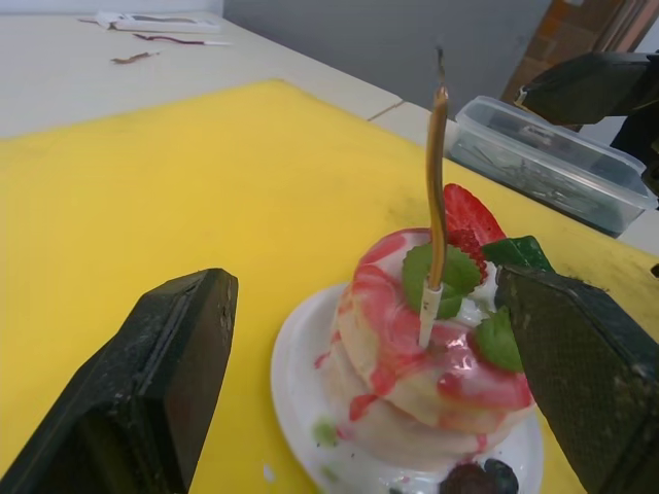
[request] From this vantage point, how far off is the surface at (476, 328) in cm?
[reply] 12.5 centimetres
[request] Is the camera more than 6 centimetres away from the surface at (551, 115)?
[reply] Yes
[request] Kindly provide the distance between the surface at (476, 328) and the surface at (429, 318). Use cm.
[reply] 1.7 centimetres
